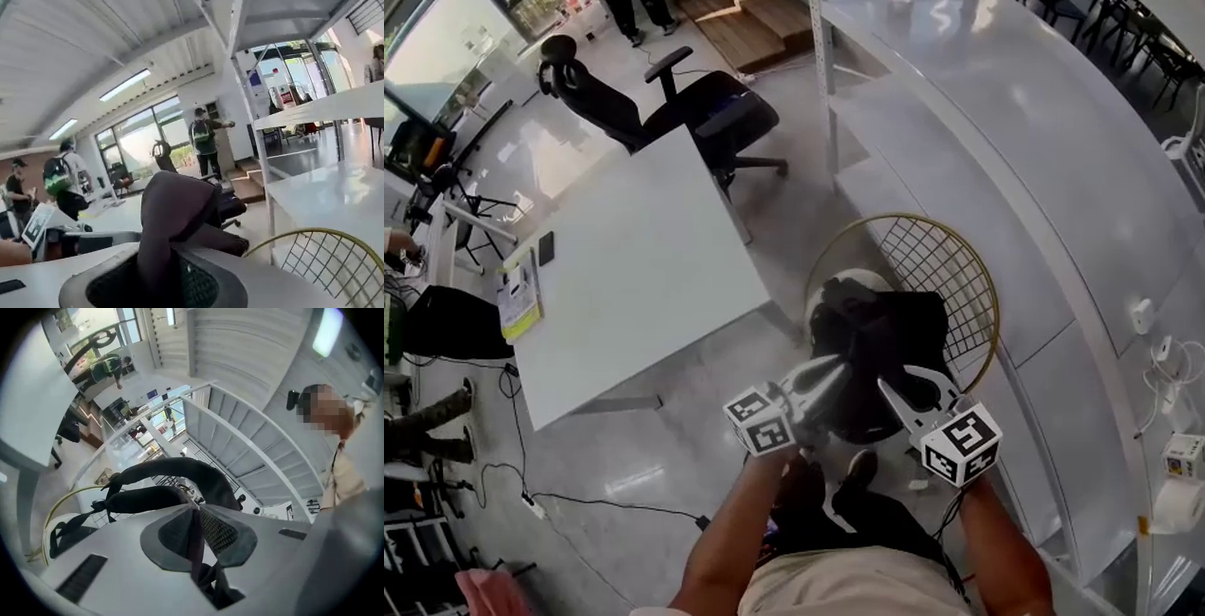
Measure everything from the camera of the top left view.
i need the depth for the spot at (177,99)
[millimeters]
about 4398 millimeters
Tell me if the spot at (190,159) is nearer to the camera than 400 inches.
yes
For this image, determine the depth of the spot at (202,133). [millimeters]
about 2816 millimeters
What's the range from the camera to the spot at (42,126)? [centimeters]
about 256 centimeters
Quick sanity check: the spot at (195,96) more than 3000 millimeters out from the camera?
yes
